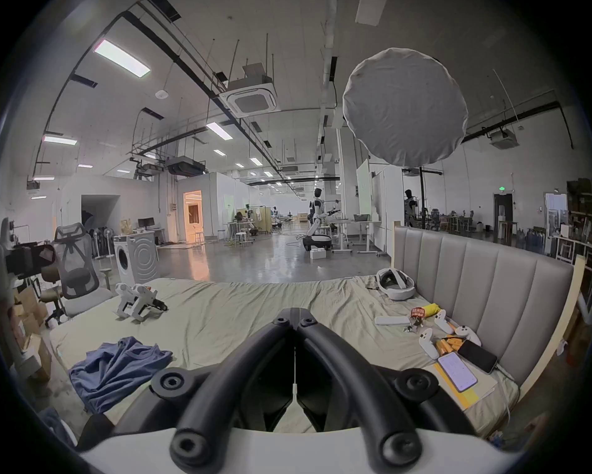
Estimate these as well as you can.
> How far into the scene is the spot at (281, 88), counting from the camera, in m? Number only.
4.50
> Camera distance of the spot at (156, 209), in m? Number only.
6.23
> does the camera sit more than 0.33 m from the spot at (418, 273)
True or false?
true
